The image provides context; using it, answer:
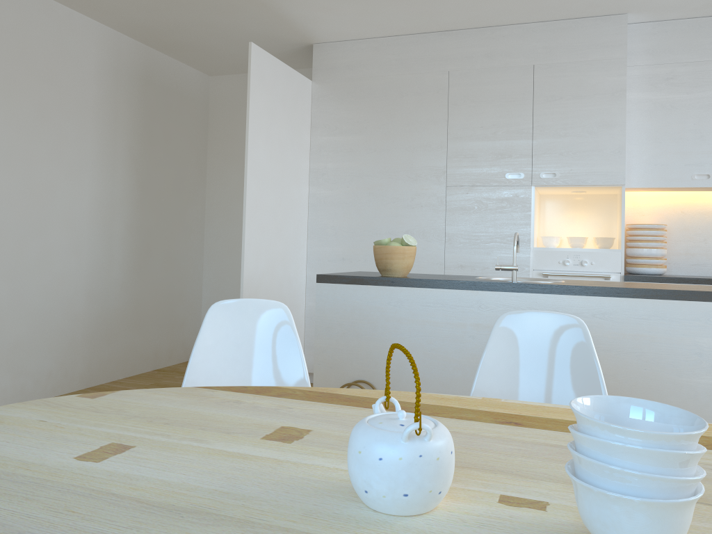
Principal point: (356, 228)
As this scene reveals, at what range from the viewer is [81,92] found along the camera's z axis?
4.42 metres

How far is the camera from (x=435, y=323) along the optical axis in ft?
8.73

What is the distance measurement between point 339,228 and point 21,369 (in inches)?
93.2

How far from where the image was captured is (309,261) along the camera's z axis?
4.84 meters

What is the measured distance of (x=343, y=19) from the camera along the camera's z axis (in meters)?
4.38

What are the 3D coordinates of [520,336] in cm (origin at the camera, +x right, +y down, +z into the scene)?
(50, 33, 186)

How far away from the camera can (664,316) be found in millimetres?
2359

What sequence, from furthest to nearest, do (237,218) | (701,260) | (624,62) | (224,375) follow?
(237,218) > (701,260) > (624,62) > (224,375)

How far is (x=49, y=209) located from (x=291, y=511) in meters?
3.94

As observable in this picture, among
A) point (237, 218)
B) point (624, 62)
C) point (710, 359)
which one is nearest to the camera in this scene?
point (710, 359)

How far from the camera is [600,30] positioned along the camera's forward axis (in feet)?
13.7

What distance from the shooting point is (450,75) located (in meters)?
4.52

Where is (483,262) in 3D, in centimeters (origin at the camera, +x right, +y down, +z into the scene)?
(91, 24, 438)

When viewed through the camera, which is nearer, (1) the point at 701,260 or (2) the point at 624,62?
(2) the point at 624,62

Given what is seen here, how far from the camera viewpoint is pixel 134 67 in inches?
194

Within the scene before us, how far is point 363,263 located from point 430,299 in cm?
203

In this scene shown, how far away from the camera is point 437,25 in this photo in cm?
444

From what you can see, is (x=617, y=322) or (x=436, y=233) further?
(x=436, y=233)

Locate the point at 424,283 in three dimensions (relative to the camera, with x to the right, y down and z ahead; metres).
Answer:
(0.30, 0.24, 2.68)

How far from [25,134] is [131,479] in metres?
3.71

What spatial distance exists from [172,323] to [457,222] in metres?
2.71

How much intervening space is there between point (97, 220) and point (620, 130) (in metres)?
3.77

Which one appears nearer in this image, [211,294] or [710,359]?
[710,359]
